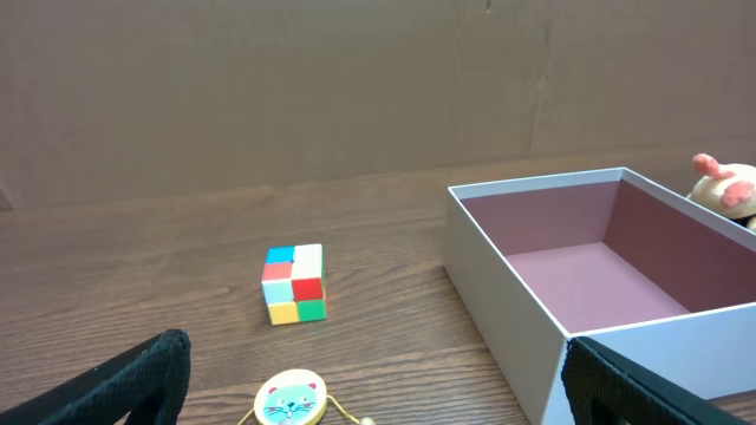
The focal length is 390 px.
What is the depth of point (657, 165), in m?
0.61
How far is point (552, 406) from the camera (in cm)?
22.9
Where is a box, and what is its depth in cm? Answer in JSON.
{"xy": [586, 255], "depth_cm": 41.1}
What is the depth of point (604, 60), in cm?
60.1
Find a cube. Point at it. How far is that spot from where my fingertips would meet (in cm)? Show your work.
Where the fingertips would meet: pixel (375, 349), depth ~ 9.5 cm
Cube: pixel (292, 272), depth ~ 32.2 cm
Forward = object depth - fingertip depth = 32.2 - 9.5 = 22.7 cm
Right of the fingertips ~ -7.2 cm
Down from the fingertips ~ 1.5 cm
Total distance = sqrt(forward**2 + right**2 + down**2) = sqrt(22.7**2 + (-7.2)**2 + 1.5**2) = 23.9 cm
